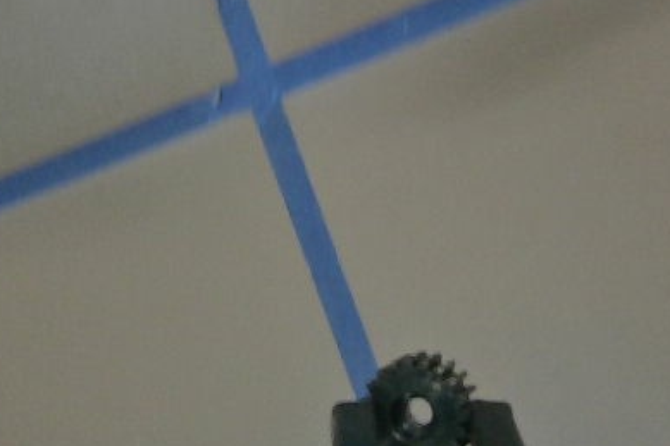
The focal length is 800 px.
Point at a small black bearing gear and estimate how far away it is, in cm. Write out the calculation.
Location: (419, 393)
Edges: (376, 420), (469, 403)
Size in pixels = sqrt((469 - 376)^2 + (420 - 403)^2) = 95 px
Real size ≈ 1.8 cm
Distance from the camera = focal length * real size / size in pixels = 800 * 1.8 / 95 = 15.2 cm
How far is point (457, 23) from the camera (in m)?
0.23
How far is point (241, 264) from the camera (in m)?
0.25
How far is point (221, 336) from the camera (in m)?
0.25
